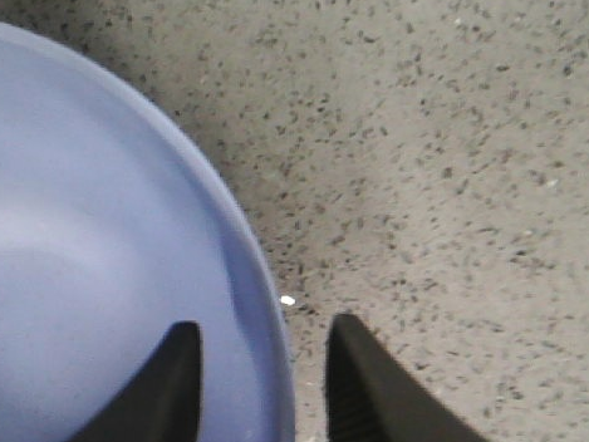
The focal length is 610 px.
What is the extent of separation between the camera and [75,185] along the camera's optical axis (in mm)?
159

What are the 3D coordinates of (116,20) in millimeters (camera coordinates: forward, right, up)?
(188, -55, 62)

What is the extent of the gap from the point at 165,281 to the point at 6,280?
5.0 cm

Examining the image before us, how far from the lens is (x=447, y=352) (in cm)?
18.6

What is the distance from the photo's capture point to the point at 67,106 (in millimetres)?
131

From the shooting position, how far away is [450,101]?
19.0 cm

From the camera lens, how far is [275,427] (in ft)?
0.44

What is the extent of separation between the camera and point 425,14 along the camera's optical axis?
192mm

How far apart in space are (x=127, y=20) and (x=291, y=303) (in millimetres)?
101

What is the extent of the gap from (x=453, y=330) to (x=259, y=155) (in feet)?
0.26

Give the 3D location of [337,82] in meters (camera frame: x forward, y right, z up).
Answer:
(0.189, 0.013, 0.043)

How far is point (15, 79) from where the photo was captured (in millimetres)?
126

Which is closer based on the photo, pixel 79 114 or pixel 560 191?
pixel 79 114

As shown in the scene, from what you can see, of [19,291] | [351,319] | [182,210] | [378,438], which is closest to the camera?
[378,438]

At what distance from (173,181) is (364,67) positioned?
8.1 centimetres

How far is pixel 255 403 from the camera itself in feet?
0.45

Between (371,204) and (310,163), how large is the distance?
0.02 m

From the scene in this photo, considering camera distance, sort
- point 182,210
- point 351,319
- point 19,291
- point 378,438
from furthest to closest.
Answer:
point 19,291, point 182,210, point 351,319, point 378,438

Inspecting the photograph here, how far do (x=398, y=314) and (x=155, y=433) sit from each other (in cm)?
11.9

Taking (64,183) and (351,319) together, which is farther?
(64,183)

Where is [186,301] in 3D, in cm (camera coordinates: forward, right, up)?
(15.9, -2.8, -2.1)

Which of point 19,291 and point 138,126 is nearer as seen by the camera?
point 138,126

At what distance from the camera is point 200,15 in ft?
0.62
